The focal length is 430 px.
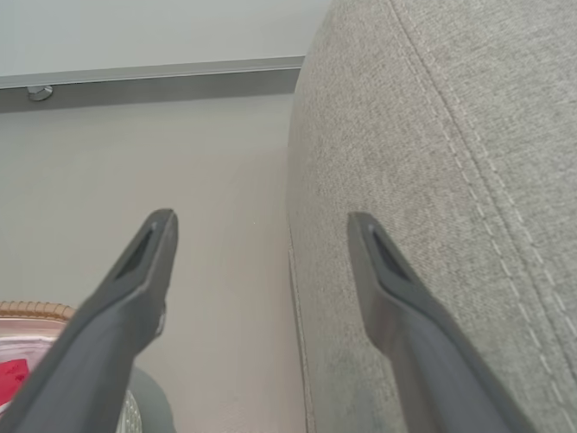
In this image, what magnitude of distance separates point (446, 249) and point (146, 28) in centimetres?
51.5

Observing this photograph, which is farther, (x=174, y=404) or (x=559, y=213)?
(x=174, y=404)

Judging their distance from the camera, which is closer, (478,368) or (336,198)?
(478,368)

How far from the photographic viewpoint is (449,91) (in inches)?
6.35

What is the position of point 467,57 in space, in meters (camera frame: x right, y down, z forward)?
(0.068, -0.061, 0.164)

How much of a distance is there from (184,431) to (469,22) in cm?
38.1

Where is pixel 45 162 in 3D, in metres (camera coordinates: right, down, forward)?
(-0.338, -0.074, 0.554)

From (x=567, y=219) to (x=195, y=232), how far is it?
0.422 meters

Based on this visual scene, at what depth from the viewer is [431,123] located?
16.0 centimetres

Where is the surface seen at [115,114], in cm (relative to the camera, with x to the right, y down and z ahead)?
(-26.3, -15.5, 61.3)

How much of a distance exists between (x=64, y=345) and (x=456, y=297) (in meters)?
0.108

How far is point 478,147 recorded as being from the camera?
0.145 m

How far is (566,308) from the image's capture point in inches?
4.47

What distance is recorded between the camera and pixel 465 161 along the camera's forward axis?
14.6 cm

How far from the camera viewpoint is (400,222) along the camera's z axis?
0.516 ft

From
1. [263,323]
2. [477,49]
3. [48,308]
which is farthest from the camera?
[263,323]

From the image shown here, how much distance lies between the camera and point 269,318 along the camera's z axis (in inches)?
17.49

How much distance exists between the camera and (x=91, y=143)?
22.74 inches

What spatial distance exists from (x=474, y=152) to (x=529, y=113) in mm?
21

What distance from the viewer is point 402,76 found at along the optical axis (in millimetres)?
179

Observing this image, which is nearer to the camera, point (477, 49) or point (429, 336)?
point (429, 336)

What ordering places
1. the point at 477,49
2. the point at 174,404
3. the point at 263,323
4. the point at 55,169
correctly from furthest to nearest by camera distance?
the point at 55,169
the point at 263,323
the point at 174,404
the point at 477,49

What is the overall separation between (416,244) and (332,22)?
0.157 meters
